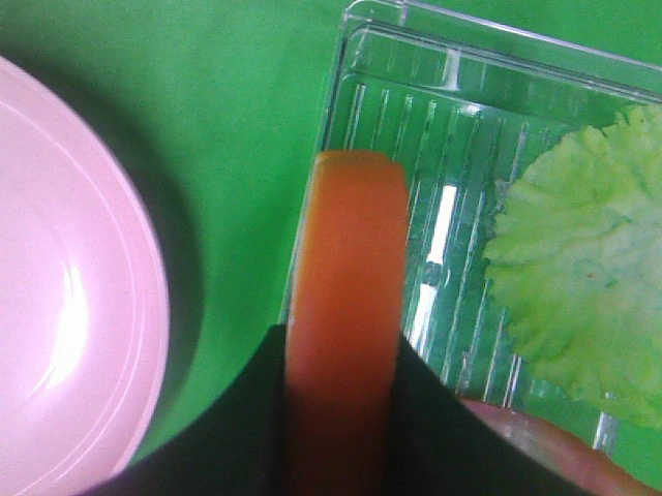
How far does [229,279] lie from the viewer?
0.22 metres

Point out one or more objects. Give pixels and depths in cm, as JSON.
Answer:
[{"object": "orange crust", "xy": [347, 290], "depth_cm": 8.8}]

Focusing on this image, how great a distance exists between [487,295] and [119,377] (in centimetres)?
16.2

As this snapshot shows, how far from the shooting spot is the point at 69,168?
0.638 ft

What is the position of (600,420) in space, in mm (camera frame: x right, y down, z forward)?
(129, 91, 251)

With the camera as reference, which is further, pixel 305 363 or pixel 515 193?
pixel 515 193

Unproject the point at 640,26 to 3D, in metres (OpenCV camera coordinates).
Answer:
(0.141, -0.093, 0.238)

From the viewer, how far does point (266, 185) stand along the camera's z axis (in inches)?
8.67

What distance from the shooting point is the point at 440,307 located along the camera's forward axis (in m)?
0.24

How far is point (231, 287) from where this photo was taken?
222mm

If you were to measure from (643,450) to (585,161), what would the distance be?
5.88 inches

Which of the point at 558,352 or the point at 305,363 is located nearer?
the point at 305,363

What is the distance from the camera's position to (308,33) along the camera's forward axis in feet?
0.71

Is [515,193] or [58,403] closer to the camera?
[58,403]

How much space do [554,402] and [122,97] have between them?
0.23 metres

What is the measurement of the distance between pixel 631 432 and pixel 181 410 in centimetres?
21.3

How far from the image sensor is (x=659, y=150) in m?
0.19

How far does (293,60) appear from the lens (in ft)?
0.71
